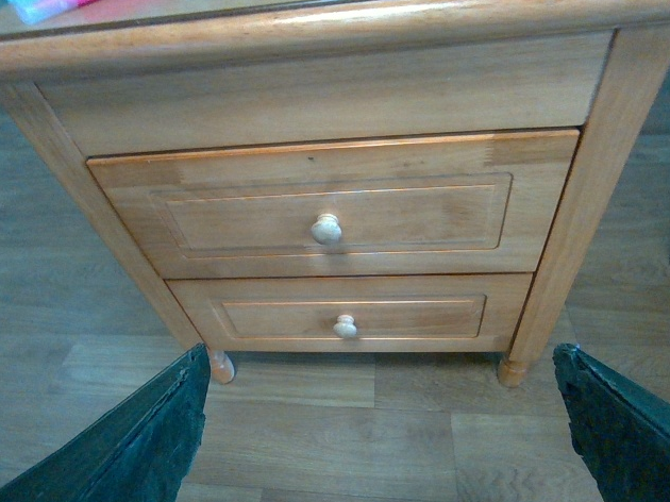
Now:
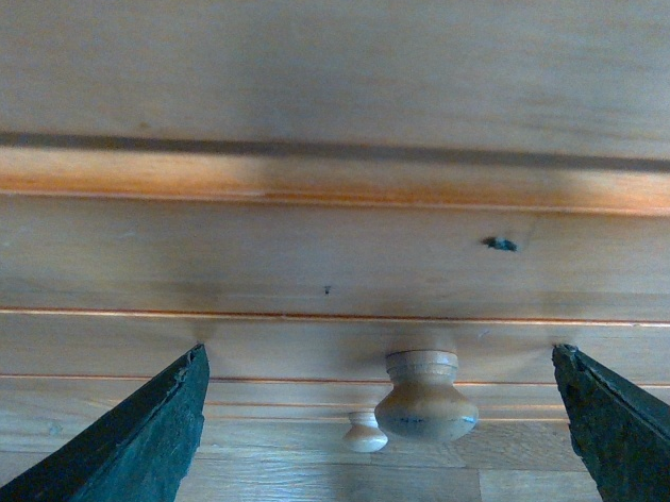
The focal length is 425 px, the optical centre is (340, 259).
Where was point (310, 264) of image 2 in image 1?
[281, 172]
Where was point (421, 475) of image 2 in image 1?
[409, 416]
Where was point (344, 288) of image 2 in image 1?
[290, 180]
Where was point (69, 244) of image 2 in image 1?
[237, 171]
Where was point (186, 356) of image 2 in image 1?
on the gripper
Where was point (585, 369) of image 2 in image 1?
on the gripper
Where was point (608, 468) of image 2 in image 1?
on the gripper
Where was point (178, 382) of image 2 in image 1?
on the gripper
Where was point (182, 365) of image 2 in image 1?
on the gripper
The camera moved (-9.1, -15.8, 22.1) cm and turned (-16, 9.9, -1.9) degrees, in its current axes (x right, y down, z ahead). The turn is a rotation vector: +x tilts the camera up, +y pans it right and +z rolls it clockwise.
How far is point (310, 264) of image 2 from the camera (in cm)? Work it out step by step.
In image 1: (281, 172)
Lens distortion: small
With the camera's turn undone = (281, 172) rotated by (16, -9.9, 1.9) degrees = (198, 26)
Disparity in y = 26 - 264 = -238 px
Pixels from centre = 26 - 259 = -233 px
Depth = (focal length * move down - pixels from centre * move ahead) / disparity = (425 * (-15.8) - (-233) * 22.1) / (-238) = (-6715 - (-5149.3)) / (-238) = -1565.7 / (-238) = 6.6 cm
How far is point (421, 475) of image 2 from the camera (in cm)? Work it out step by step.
In image 1: (409, 416)
Lens distortion: small
With the camera's turn undone = (409, 416) rotated by (16, -9.9, 1.9) degrees = (330, 290)
Disparity in y = 290 - 475 = -185 px
Pixels from centre = 290 - 259 = 31 px
Depth = (focal length * move down - pixels from centre * move ahead) / disparity = (425 * (-15.8) - 31 * 22.1) / (-185) = (-6715 - 685.1) / (-185) = -7400.1 / (-185) = 40.0 cm
